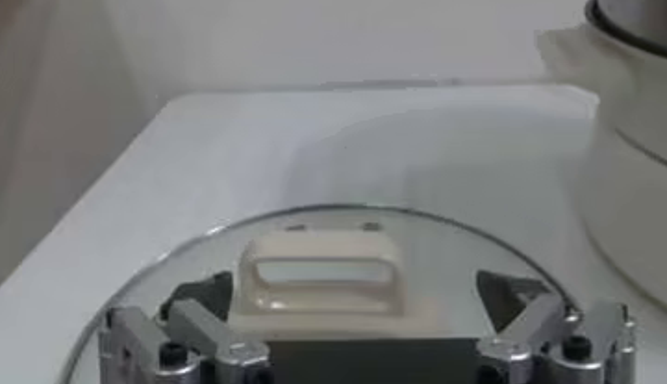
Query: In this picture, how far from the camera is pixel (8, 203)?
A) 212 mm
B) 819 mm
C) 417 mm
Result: B
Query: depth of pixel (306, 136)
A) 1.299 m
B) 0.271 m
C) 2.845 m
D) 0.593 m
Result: D
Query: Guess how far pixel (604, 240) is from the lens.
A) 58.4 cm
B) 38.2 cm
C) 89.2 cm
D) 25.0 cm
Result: B
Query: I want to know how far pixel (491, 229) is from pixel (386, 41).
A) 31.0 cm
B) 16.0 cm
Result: A
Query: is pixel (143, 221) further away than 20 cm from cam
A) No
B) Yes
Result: B
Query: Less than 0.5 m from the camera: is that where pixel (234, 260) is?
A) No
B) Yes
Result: B
